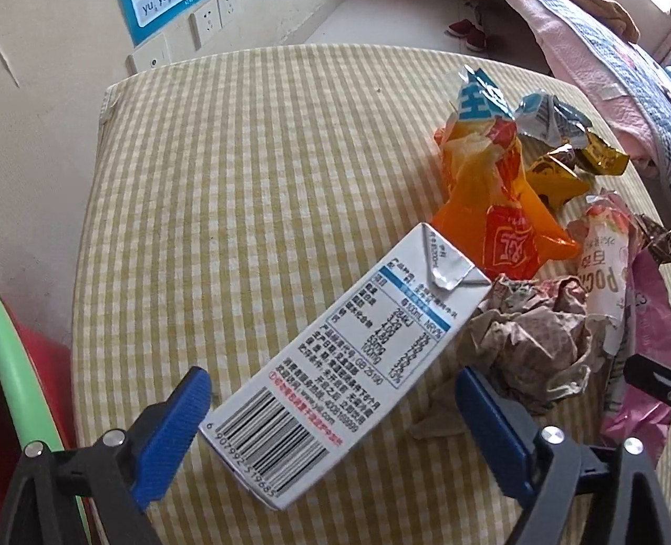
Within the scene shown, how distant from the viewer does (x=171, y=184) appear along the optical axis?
0.18m

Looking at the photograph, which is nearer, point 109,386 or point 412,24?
point 109,386

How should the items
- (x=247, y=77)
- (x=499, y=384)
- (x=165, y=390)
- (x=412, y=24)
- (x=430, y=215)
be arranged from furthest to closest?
(x=412, y=24), (x=247, y=77), (x=430, y=215), (x=165, y=390), (x=499, y=384)

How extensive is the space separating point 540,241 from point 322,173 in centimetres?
13.4

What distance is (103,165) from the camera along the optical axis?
7.01 inches

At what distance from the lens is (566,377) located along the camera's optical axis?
99 millimetres

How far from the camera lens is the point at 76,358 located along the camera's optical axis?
0.13 m

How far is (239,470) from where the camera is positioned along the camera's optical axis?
8.1cm

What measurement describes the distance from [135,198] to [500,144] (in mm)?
211

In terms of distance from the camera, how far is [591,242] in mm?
158

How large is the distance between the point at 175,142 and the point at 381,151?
13.9 cm

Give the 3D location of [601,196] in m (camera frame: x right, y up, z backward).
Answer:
(0.199, 0.058, -0.176)

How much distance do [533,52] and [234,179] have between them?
119.1 cm

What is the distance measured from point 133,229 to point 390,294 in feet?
0.50

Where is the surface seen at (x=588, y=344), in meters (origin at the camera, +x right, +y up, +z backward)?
(0.106, -0.029, -0.102)

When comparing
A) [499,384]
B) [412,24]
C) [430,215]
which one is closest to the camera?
[499,384]

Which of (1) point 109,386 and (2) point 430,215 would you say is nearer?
(1) point 109,386

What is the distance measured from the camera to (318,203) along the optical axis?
0.587ft

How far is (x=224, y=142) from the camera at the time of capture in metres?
0.19

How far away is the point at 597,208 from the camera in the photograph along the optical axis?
16.4 centimetres

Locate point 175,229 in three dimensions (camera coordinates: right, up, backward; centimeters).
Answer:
(-8.9, 2.4, -16.4)

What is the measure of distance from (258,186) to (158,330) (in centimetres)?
9.7

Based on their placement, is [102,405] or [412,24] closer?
[102,405]
